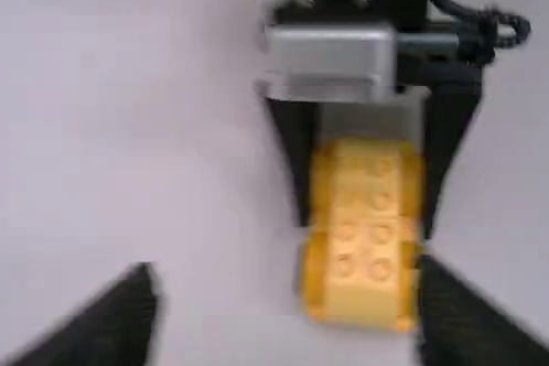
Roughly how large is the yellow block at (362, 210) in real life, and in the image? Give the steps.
Actual size ≈ 9.0 cm
Endpoints: (358, 326), (365, 140)
Size in pixels = √((365 - 358)² + (326 - 140)²) = 186 px
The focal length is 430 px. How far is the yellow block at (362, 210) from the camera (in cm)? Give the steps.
Distance = focal length × actual size / size in pixels = 430 × 9.0 / 186 = 20.8 cm
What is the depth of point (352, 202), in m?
0.212
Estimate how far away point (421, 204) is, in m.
0.215
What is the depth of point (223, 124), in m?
0.284
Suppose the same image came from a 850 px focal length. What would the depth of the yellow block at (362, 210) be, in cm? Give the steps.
Distance = focal length × actual size / size in pixels = 850 × 9.0 / 186 = 41.1 cm
